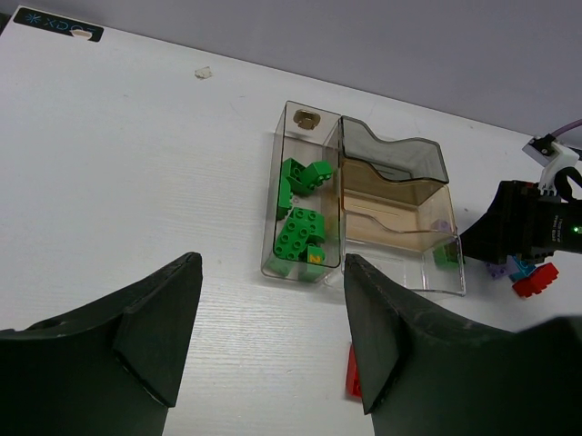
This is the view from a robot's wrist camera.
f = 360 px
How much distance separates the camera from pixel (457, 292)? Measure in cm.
I'd say 42.7 centimetres.
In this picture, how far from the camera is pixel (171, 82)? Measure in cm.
52.4 centimetres.
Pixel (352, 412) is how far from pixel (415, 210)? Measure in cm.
Straight line: 30.1 centimetres.
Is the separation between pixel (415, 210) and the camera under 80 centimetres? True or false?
True
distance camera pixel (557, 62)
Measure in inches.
About 22.9 inches from the camera.
